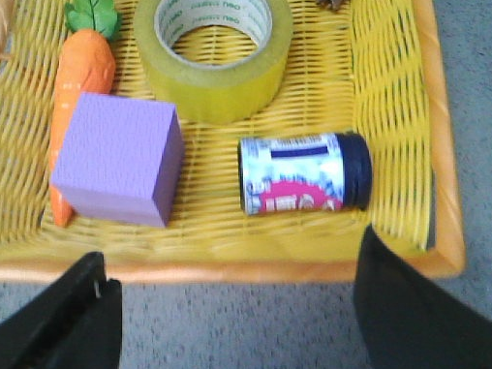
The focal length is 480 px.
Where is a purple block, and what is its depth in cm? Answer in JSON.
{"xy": [116, 170], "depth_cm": 27.1}
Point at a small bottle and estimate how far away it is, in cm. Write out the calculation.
Position in the image: (321, 170)
Edges: (239, 176), (371, 169)
Span in pixels = √((371 − 239)² + (176 − 169)²) = 132 px
Real span ≈ 7.8 cm
Depth = focal length × real span / span in pixels = 480 × 7.8 / 132 = 28.4 cm
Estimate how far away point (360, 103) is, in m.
0.347
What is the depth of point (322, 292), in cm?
30.4
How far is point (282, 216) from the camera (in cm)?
30.9
